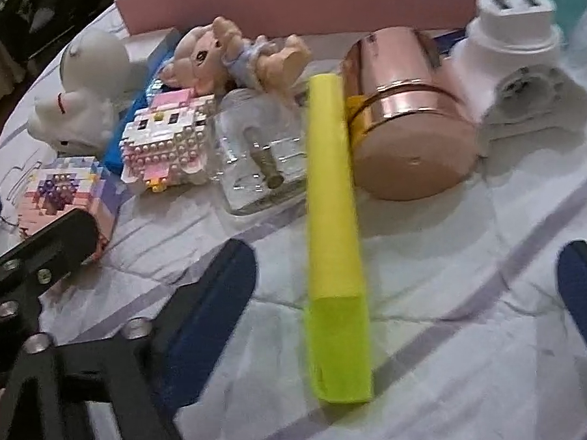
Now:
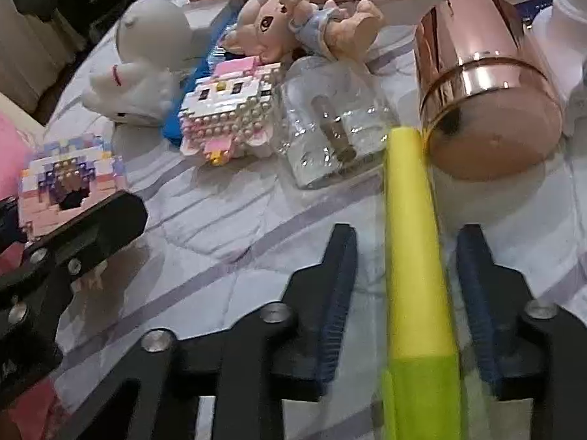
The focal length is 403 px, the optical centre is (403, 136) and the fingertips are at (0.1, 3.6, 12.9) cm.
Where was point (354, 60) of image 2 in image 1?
[282, 93]
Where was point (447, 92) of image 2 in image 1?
[367, 117]
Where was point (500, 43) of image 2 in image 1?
[418, 72]
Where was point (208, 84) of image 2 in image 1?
[147, 115]
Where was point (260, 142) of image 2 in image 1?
[195, 169]
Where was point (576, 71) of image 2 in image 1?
[489, 95]
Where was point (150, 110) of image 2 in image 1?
[91, 140]
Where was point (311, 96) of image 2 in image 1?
[242, 126]
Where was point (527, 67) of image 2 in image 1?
[442, 92]
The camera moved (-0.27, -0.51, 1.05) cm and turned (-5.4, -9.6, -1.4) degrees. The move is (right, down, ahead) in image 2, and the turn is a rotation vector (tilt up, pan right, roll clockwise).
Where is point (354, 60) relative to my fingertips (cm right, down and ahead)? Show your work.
Match in image 1: (282, 93)
Lens distortion: small
Corrected for the turn = (282, 93) rotated by (5.4, 9.6, 1.4) degrees = (353, 54)
Parallax in y = 54 − 60 = -6 px, too small to triangulate
Depth ≈ 16.6 cm
Right of the camera = (x − centre x) × depth / focal length = (354 − 403) × 16.6 / 403 = -2.0 cm
Down from the camera = (y − centre y) × depth / focal length = (60 − 136) × 16.6 / 403 = -3.1 cm
From the fingertips = (right, down, depth) − fingertips = (-2.0, -3.1, 16.6) − (0.1, 3.6, 12.9) = (-2.1, -6.7, 3.7) cm
Is that point where the fingertips would close? no
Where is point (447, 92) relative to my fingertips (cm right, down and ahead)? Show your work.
Match in image 1: (367, 117)
Lens distortion: small
Corrected for the turn = (367, 117) rotated by (5.4, 9.6, 1.4) degrees = (436, 79)
Parallax in y = 79 − 92 = -13 px
Pixels from centre = 79 − 136 = -57 px
Depth = (focal length × move down − pixels from centre × move ahead) / parallax = (403 × (-0.51) − (-57) × 1.05) / (-13) = (-205.53 − (-59.85)) / (-13) = -145.68 / (-13) = 11.2 cm
Right of the camera = (x − centre x) × depth / focal length = (447 − 403) × 11.2 / 403 = 1.2 cm
Down from the camera = (y − centre y) × depth / focal length = (92 − 136) × 11.2 / 403 = -1.2 cm
From the fingertips = (right, down, depth) − fingertips = (1.2, -1.2, 11.2) − (0.1, 3.6, 12.9) = (1.1, -4.8, -1.7) cm
Is that point where the fingertips would close? no
